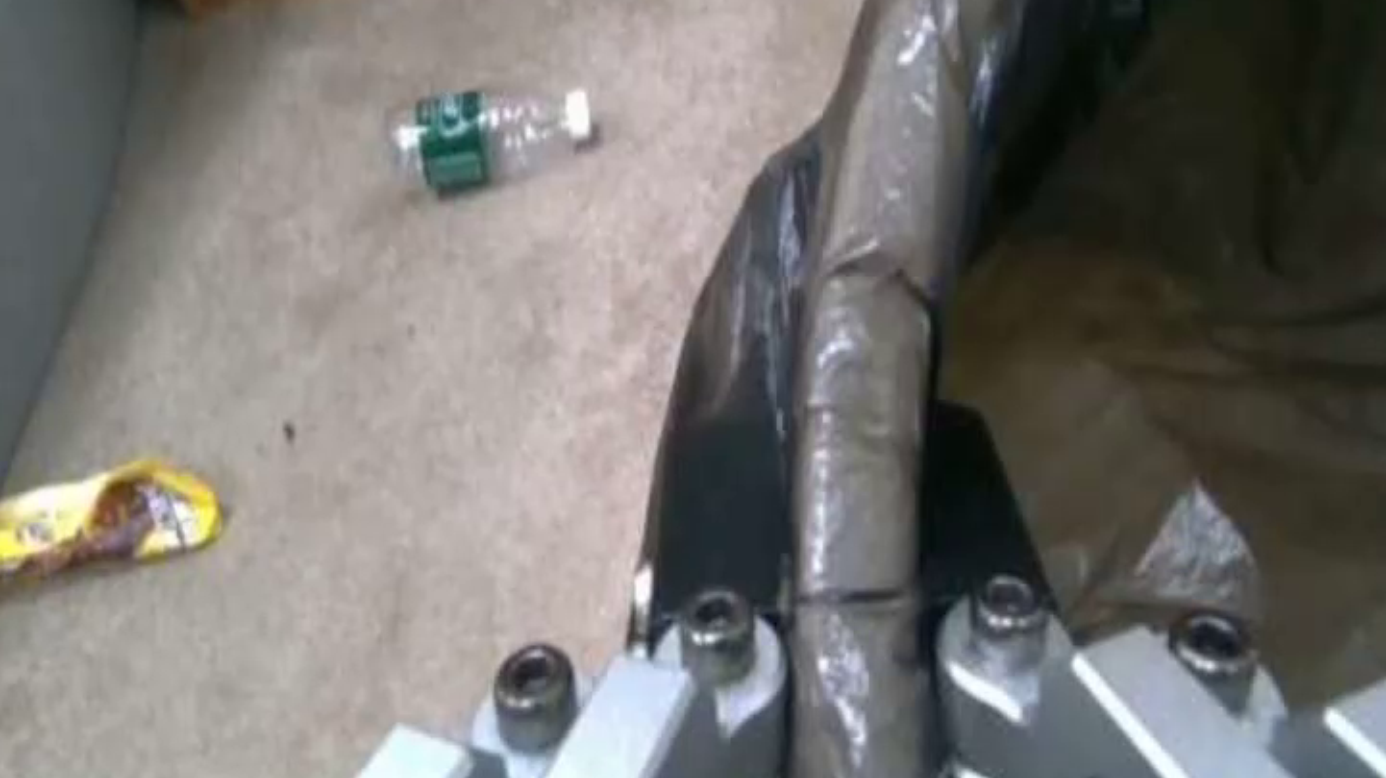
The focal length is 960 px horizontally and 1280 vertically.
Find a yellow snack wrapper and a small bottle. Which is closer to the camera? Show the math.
Yellow snack wrapper: pixel (145, 510), depth: about 66.1 cm
Small bottle: pixel (471, 139), depth: about 80.9 cm
Depths: 66.1 < 80.9
Answer: yellow snack wrapper
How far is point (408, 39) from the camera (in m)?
0.98
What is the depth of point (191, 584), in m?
0.66
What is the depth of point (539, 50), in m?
0.95
